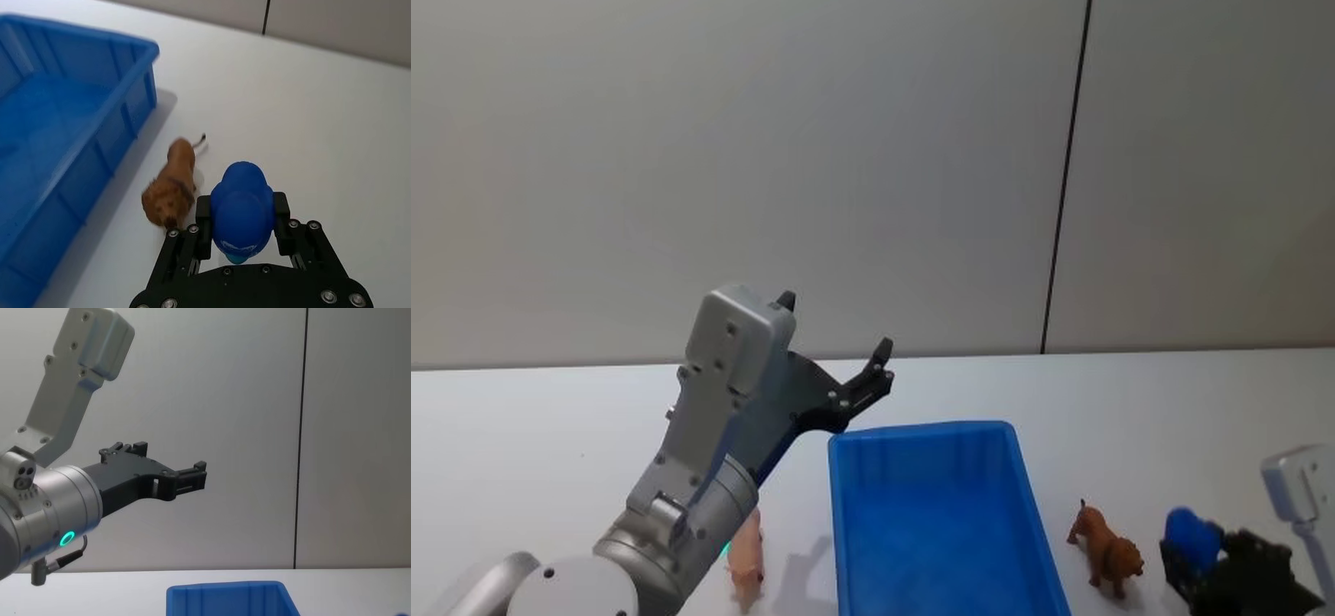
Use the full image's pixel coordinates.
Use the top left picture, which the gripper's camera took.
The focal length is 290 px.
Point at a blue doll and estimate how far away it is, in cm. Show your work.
Pixel: (242, 199)
Edges: (211, 214), (274, 210)
Span in pixels = √((274 − 211)² + (214 − 210)²) = 63 px
True span ≈ 3.4 cm
Depth = focal length × true span / span in pixels = 290 × 3.4 / 63 = 15.7 cm
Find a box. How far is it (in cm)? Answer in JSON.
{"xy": [74, 38], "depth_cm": 29.4}
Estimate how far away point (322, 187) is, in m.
0.272
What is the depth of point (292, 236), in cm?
14.5
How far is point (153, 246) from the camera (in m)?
0.224
